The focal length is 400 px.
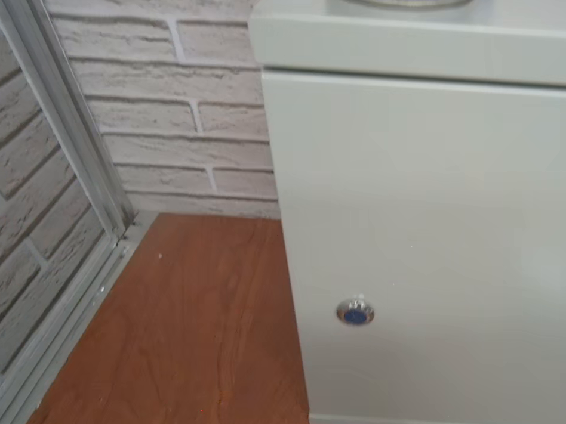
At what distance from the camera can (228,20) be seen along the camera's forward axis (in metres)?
0.50

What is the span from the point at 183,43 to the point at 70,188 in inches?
9.77

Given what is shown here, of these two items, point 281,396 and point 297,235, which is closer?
point 297,235

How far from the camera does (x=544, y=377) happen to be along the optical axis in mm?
275

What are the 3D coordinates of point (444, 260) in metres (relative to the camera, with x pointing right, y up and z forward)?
(0.097, -0.028, 0.227)

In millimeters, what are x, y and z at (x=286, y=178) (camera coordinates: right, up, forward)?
(4, 16, 219)

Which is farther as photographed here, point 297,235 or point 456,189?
point 297,235

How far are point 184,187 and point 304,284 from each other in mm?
431

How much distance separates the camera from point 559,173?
0.17 meters

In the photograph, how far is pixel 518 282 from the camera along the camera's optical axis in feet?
0.73

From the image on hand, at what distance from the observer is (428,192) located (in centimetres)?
20.1

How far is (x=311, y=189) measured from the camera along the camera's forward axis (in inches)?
8.62

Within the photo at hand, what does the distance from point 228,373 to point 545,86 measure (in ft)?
1.31

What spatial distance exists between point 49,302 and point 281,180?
49.1 centimetres

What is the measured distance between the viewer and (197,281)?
0.55 m

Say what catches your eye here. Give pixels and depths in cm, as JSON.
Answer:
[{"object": "round lock", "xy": [354, 313], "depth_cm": 26.8}]

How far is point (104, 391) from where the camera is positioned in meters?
0.46

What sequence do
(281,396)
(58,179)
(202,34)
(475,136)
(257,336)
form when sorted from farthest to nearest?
(58,179), (202,34), (257,336), (281,396), (475,136)
